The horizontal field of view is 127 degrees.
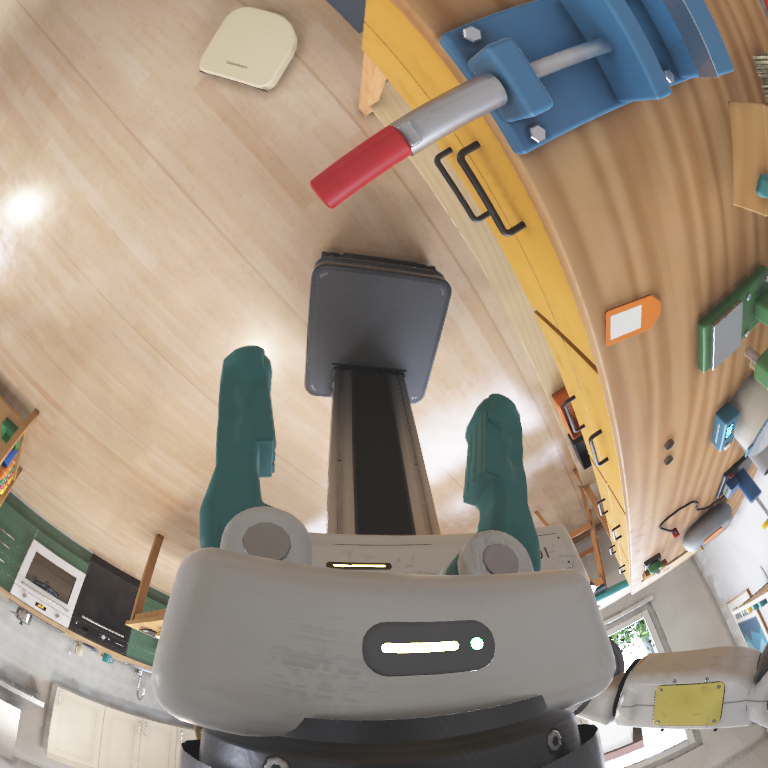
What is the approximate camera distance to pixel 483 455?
3.92 inches

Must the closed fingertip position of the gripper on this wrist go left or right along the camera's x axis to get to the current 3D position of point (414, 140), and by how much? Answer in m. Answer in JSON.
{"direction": "right", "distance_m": 0.018}

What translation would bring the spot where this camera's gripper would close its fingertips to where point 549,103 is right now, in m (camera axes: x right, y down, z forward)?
(0.115, -0.193, 0.038)

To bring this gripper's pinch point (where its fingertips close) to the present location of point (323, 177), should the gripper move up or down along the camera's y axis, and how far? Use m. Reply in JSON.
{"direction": "up", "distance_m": 0.105}

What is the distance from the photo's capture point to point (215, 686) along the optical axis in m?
0.026

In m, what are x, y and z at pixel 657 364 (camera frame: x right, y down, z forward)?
(0.380, -0.027, 0.378)

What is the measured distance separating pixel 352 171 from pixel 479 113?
0.115 meters

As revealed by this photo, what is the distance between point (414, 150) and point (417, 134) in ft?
0.193

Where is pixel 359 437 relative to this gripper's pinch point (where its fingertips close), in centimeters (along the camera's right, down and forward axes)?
(-5.6, 12.4, 69.9)

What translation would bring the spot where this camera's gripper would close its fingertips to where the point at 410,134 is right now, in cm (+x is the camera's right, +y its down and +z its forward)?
(1.6, -12.6, 1.7)

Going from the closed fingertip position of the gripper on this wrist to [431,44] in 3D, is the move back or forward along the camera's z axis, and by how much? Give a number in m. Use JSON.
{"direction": "forward", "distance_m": 0.065}

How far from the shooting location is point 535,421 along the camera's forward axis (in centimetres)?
163.3

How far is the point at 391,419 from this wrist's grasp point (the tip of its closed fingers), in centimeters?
78.2

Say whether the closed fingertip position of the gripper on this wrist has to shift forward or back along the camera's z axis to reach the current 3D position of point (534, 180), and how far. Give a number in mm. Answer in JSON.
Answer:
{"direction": "forward", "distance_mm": 126}

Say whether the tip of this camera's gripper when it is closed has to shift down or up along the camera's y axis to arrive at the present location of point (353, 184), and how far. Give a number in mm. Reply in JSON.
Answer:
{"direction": "up", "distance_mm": 102}

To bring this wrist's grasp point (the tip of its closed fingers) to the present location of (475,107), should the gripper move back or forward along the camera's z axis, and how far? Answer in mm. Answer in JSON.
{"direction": "forward", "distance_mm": 48}

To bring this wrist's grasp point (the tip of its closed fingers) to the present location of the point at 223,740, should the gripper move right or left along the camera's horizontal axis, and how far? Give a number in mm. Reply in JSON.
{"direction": "left", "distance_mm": 17}

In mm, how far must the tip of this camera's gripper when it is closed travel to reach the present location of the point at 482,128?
308

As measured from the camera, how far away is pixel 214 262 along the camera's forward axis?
3.524 feet
